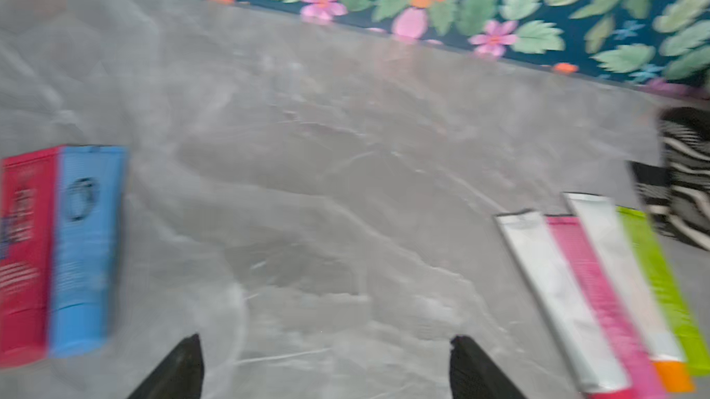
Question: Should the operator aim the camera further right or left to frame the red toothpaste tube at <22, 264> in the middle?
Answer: left

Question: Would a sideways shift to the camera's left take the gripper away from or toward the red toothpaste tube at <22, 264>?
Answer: toward

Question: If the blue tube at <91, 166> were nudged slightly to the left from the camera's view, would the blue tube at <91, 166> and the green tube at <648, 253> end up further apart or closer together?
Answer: further apart

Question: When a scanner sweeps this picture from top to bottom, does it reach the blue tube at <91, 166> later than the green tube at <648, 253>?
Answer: no

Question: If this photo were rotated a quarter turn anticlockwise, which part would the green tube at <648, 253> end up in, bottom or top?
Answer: top

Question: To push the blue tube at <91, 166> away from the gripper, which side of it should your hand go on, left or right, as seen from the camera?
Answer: right

